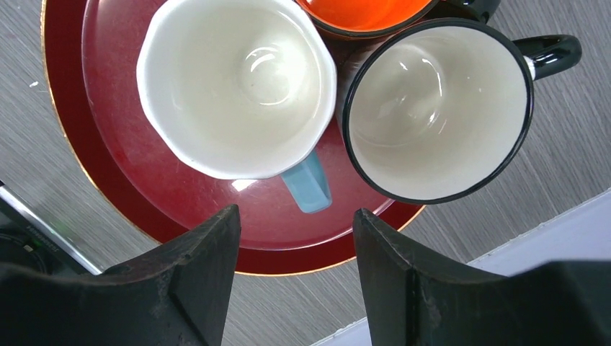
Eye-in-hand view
| orange cup pixel | column 360, row 14 |
| can see the dark handle | true |
| light-blue handle (x, y) | column 308, row 186 |
| shallower of point column 519, row 102 and point column 400, row 291 | point column 400, row 291 |
